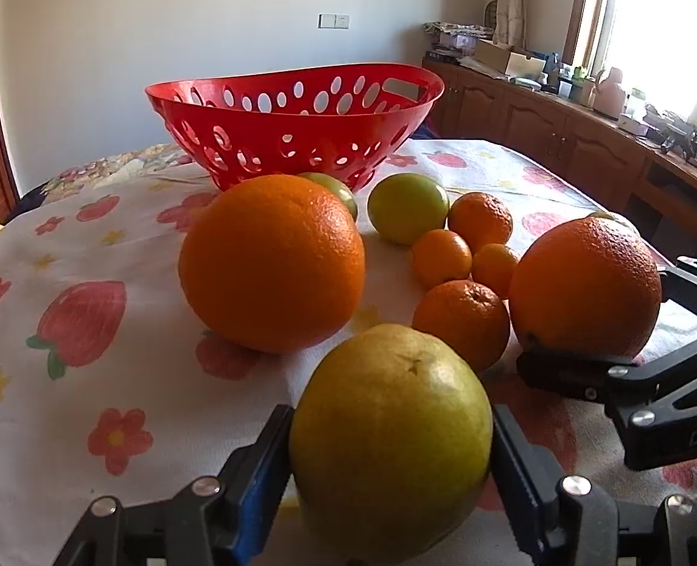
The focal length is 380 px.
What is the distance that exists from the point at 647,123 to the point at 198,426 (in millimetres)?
1714

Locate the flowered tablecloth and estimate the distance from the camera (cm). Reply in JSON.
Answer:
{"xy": [92, 374], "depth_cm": 16.0}

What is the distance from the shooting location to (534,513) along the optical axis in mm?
62

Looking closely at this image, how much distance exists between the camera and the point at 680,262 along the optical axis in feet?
0.532

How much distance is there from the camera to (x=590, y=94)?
130.3 centimetres

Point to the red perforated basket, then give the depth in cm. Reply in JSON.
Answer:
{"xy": [293, 118], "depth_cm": 19.8}

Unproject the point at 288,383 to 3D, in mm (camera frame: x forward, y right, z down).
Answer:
(164, -28, 45)

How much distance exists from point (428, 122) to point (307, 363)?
5.062ft

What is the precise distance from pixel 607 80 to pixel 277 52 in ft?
5.431

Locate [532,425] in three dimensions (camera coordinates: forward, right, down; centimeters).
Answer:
(14.9, 8.5, 6.6)

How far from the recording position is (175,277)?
0.223 meters

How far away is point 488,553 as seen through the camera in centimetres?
10.4

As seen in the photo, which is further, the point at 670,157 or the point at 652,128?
the point at 652,128

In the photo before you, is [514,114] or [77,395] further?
[514,114]

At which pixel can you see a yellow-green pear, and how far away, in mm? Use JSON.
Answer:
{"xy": [391, 441], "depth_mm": 78}

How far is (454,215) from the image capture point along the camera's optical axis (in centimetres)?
24.3

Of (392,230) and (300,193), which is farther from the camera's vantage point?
(392,230)

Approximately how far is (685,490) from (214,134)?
1.113 ft

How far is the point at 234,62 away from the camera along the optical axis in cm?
171.1

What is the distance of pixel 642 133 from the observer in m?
1.027
